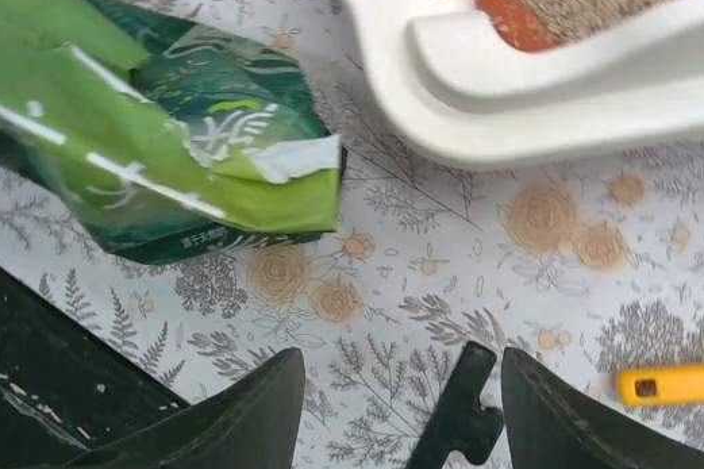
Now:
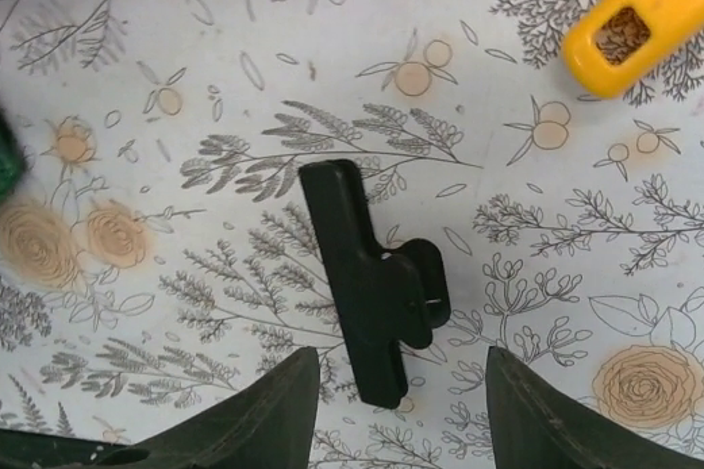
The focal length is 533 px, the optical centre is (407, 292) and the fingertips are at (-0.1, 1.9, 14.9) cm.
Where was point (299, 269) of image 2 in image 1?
[425, 384]
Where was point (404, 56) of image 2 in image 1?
[550, 329]
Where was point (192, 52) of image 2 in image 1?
[458, 258]
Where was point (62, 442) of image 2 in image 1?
[149, 385]
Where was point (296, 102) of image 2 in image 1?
[489, 312]
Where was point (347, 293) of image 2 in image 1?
[449, 414]
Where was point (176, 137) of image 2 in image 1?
[416, 283]
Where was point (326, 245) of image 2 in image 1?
[455, 384]
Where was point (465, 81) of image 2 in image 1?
[567, 356]
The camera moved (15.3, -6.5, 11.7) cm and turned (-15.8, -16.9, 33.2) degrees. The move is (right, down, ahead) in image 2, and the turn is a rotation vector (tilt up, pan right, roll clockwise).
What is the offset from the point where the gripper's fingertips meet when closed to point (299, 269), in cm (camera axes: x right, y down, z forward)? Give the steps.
Same point in image 1: (425, 384)
Lens distortion: small
With the camera's turn undone = (425, 384) rotated by (15.8, 16.9, -33.2) degrees = (589, 171)
Disparity in x = 589 - 299 = 290 px
Pixels from centre = 589 - 407 = 182 px
Depth = (focal length × move right - pixels from centre × move ahead) / disparity = (533 × 15.3 - 182 × 11.7) / 290 = (8154.9 - 2129.4) / 290 = 6025.5 / 290 = 20.8 cm
Right of the camera = (x - centre x) × depth / focal length = (299 - 407) × 20.8 / 533 = -4.2 cm
Down from the camera = (y - centre y) × depth / focal length = (269 - 292) × 20.8 / 533 = -0.9 cm
Offset = (right, down, depth) - fingertips = (-4.2, -0.9, 20.8) - (-0.1, 1.9, 14.9) = (-4.1, -2.8, 5.9) cm
Between the fingers? no
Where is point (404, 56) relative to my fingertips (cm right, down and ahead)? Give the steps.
Same point in image 1: (550, 329)
Lens distortion: small
With the camera's turn undone = (550, 329) rotated by (15.8, 16.9, -33.2) degrees = (691, 31)
Disparity in x = 691 - 404 = 287 px
Pixels from centre = 691 - 407 = 284 px
Depth = (focal length × move right - pixels from centre × move ahead) / disparity = (533 × 15.3 - 284 × 11.7) / 287 = (8154.9 - 3322.8) / 287 = 4832.1 / 287 = 16.8 cm
Right of the camera = (x - centre x) × depth / focal length = (404 - 407) × 16.8 / 533 = -0.1 cm
Down from the camera = (y - centre y) × depth / focal length = (56 - 292) × 16.8 / 533 = -7.4 cm
Offset = (right, down, depth) - fingertips = (-0.1, -7.4, 16.8) - (-0.1, 1.9, 14.9) = (0.0, -9.3, 1.9) cm
Between the fingers? no
